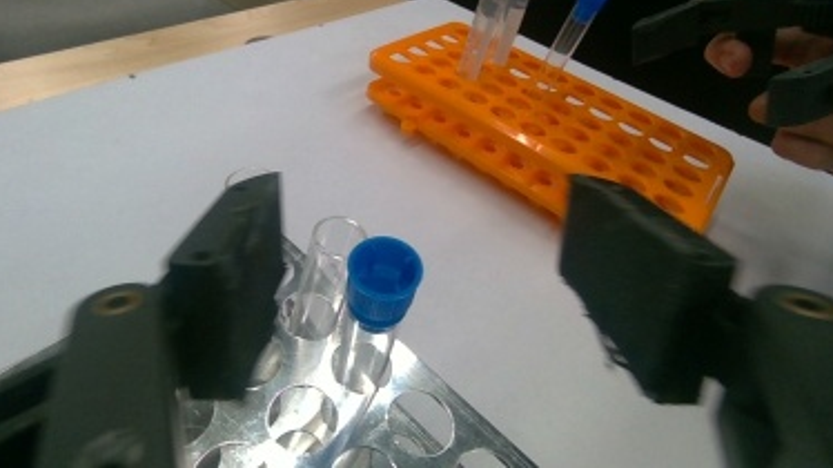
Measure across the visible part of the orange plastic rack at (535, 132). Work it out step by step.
Physical size ≈ 24.1 cm
Opposite edges: (373, 52), (709, 215)
Apparent size = √((709 - 373)² + (215 - 52)²) = 373 px
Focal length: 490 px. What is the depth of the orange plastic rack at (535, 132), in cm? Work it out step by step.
Depth = focal length × physical size / apparent size = 490 × 24.1 / 373 = 31.7 cm
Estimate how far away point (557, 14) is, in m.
1.088
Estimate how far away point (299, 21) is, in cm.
54.1
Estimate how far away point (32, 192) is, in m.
0.270
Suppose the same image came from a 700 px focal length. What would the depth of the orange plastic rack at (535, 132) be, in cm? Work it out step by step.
Depth = focal length × physical size / apparent size = 700 × 24.1 / 373 = 45.2 cm
